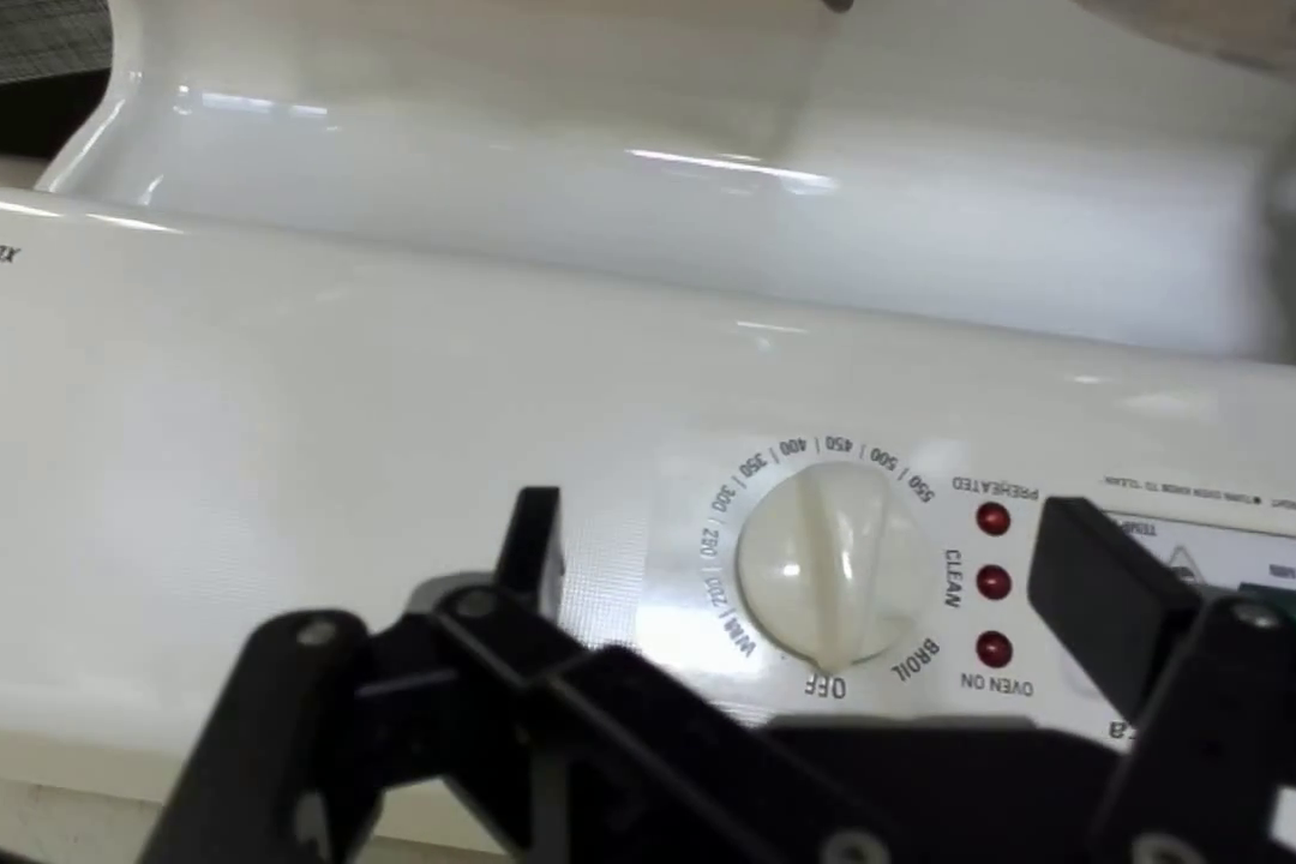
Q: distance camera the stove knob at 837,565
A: 23.1 centimeters
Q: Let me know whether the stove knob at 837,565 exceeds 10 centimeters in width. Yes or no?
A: no
